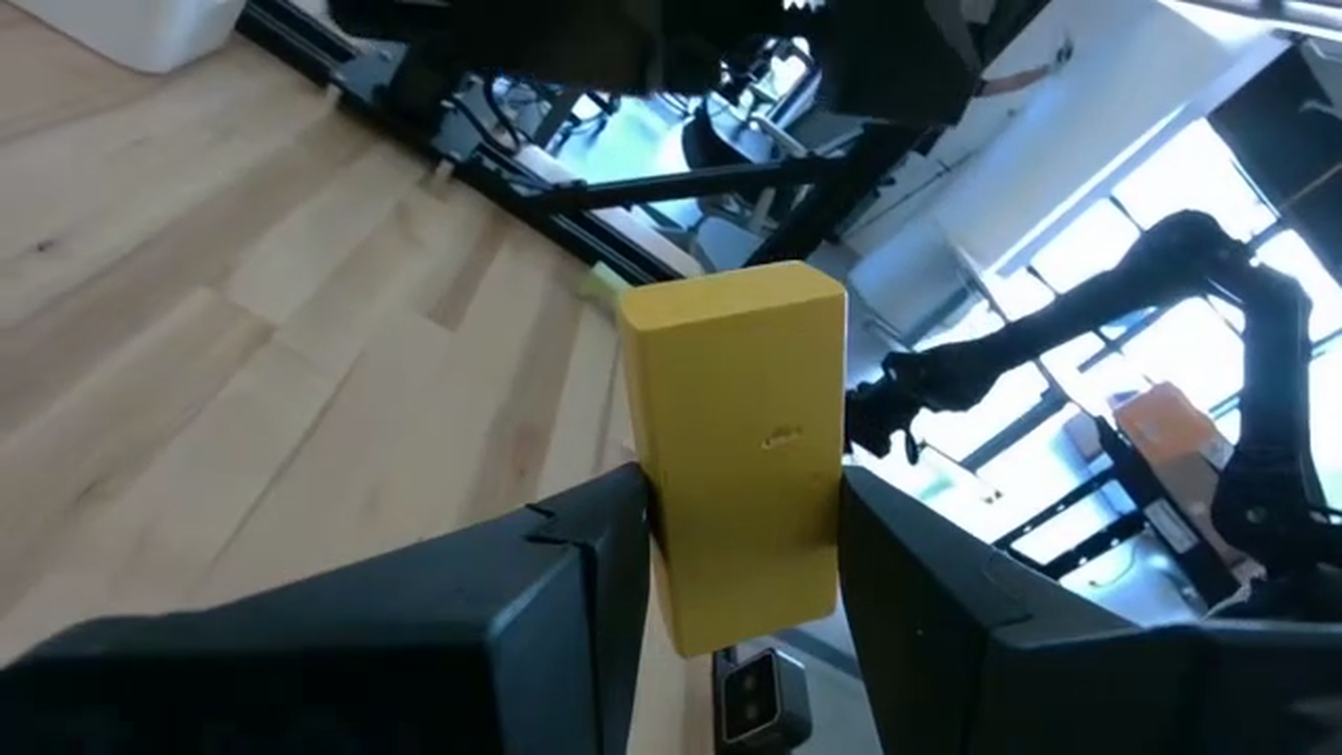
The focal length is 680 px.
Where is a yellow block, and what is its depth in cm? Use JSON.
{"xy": [734, 334], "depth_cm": 8.5}
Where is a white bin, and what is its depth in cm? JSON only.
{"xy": [152, 32], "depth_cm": 44.0}
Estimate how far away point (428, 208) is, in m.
0.571
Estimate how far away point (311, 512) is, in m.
0.329
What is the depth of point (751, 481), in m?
0.095
